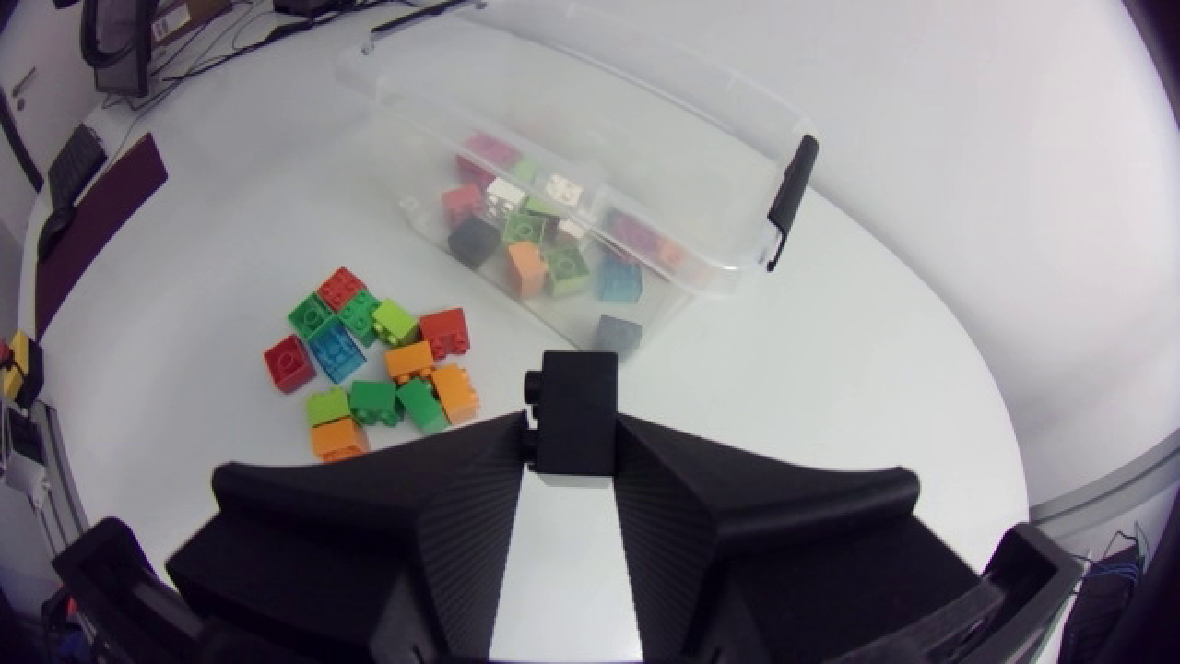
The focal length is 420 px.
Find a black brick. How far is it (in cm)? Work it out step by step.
Location: (574, 410)
Endpoints: (573, 351), (573, 474)
Size in the image = 474 - 351 = 123 px
Physical size ~ 3.0 cm
Depth = focal length * physical size / size in the image = 420 * 3.0 / 123 = 10.2 cm
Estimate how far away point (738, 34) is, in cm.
41.5
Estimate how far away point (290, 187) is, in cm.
36.3
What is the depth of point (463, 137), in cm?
17.9
